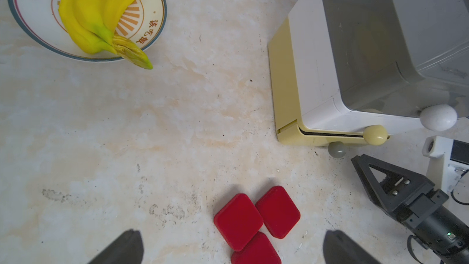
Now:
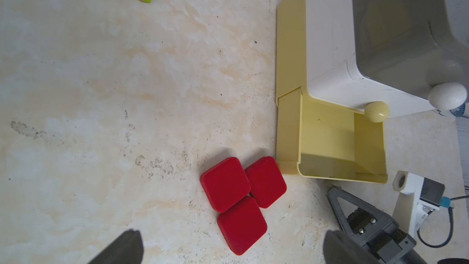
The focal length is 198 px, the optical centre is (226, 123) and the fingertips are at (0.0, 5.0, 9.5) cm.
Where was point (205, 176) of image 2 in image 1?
[218, 216]
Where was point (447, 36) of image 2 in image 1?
[415, 75]
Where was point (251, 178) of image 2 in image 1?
[262, 211]
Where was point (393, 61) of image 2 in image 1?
[373, 96]
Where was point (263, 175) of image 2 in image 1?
[274, 206]
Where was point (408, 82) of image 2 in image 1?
[397, 109]
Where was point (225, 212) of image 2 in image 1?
[240, 250]
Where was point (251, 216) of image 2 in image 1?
[264, 252]
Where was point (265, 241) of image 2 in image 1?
out of view
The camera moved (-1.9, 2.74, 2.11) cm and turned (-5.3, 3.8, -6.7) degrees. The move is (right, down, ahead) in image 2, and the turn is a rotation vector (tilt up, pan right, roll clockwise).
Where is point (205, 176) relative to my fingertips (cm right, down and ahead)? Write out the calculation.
Same point in image 1: (218, 216)
Lens distortion: small, but non-square pixels can throw off triangulation
Estimated depth ≈ 25.8 cm
Right of the camera ≈ -2.8 cm
Down from the camera ≈ 6.5 cm
From the fingertips = (right, down, depth) - fingertips = (-2.8, 6.5, 25.8) - (0.0, 5.0, 9.5) = (-2.8, 1.5, 16.3) cm
Would closing now pinch that exact spot? no
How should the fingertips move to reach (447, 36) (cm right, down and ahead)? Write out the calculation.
Same point in image 1: (415, 75)
Lens distortion: small
With the camera's turn undone = (415, 75) rotated by (5.3, -3.8, 6.7) degrees = (400, 80)
Parallax in x = 400 - 447 = -47 px
Pixels from centre = 400 - 226 = 174 px
Depth = (focal length * move right - pixels from centre * move ahead) / parallax = (198 * (-1.9) - 174 * 2.11) / (-47) = (-376.2 - 367.14) / (-47) = -743.34 / (-47) = 15.8 cm
Right of the camera ≈ 17.6 cm
Down from the camera ≈ -6.6 cm
From the fingertips = (right, down, depth) - fingertips = (17.6, -6.6, 15.8) - (0.0, 5.0, 9.5) = (17.6, -11.6, 6.3) cm
Would closing now pinch that exact spot? no
